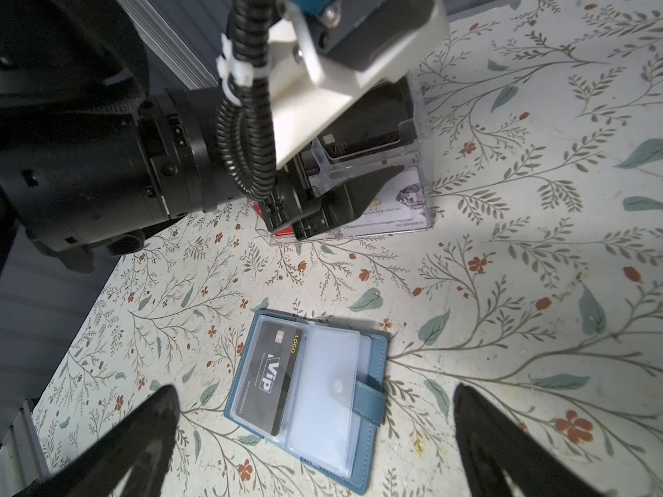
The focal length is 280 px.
Q: i need the depth for the spot at (98, 360)
A: I'd estimate 44 centimeters.
Q: How far is it from the spot at (221, 129) over to the card holder at (323, 434)?
A: 22 centimeters or so.
Q: I'm trying to figure out if the black card at (274, 378) or the card holder at (323, 434) is closer to the camera. Which?
A: The card holder sits closer.
Q: Need the camera-distance difference: the white card at (398, 202) minus the spot at (640, 365).
A: Roughly 8 centimeters farther from the camera.
